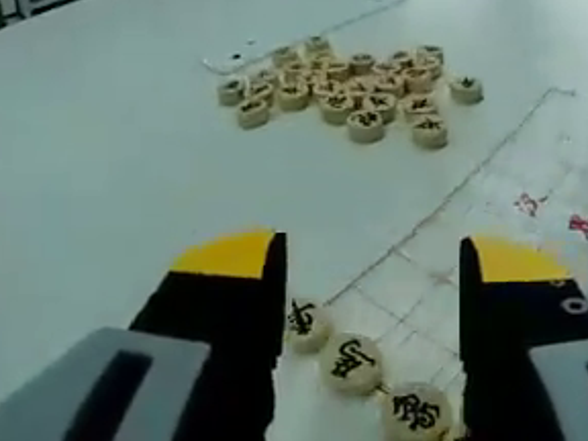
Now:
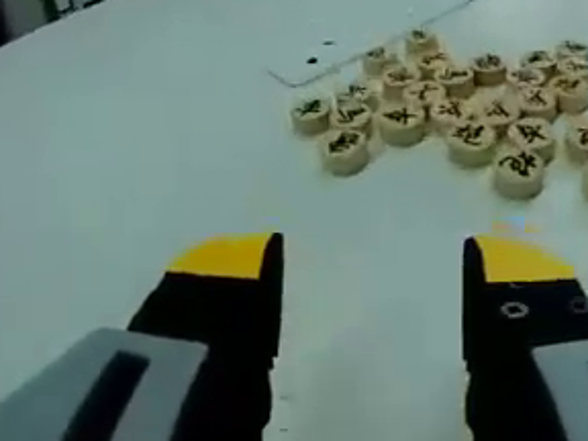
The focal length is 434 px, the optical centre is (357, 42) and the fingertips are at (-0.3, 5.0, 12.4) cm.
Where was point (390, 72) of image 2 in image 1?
[290, 64]
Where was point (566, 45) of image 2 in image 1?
[426, 47]
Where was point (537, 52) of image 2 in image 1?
[403, 50]
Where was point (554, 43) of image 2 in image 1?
[424, 46]
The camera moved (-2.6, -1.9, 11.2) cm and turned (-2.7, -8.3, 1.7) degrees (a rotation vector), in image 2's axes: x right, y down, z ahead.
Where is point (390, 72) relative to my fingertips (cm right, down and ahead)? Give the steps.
Match in image 1: (290, 64)
Lens distortion: small
With the camera's turn undone = (290, 64) rotated by (2.7, 8.3, -1.7) degrees = (354, 44)
Disparity in x = 354 - 390 = -36 px
Pixels from centre = 354 - 357 = -3 px
Depth = (focal length * move right - pixels from centre * move ahead) / disparity = (434 * (-2.6) - (-3) * 11.2) / (-36) = (-1128.4 - (-33.6)) / (-36) = -1094.8 / (-36) = 30.4 cm
Right of the camera = (x - centre x) * depth / focal length = (390 - 357) * 30.4 / 434 = 2.3 cm
Down from the camera = (y - centre y) * depth / focal length = (72 - 42) * 30.4 / 434 = 2.1 cm
Offset = (right, down, depth) - fingertips = (2.3, 2.1, 30.4) - (-0.3, 5.0, 12.4) = (2.6, -2.9, 18.0) cm
Would the fingertips close on that exact spot? no
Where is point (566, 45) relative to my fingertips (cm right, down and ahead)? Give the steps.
Match in image 1: (426, 47)
Lens distortion: too large to triangulate
Depth by eye ~ 29.0 cm
Right of the camera ~ 15.2 cm
Down from the camera ~ 0.3 cm
Offset = (right, down, depth) - fingertips = (15.2, 0.3, 29.0) - (-0.3, 5.0, 12.4) = (15.5, -4.7, 16.6) cm
Would the fingertips close on that exact spot? no
